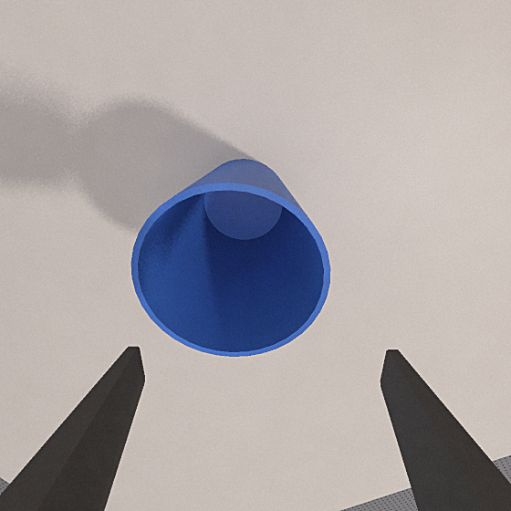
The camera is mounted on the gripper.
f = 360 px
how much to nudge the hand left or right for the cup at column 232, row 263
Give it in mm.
21 to the left

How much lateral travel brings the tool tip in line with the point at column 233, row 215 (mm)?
22 to the left

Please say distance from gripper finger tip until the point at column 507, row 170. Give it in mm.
232

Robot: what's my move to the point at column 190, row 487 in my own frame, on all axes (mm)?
83 to the left; 340 down; 156 forward

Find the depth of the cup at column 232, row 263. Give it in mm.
245

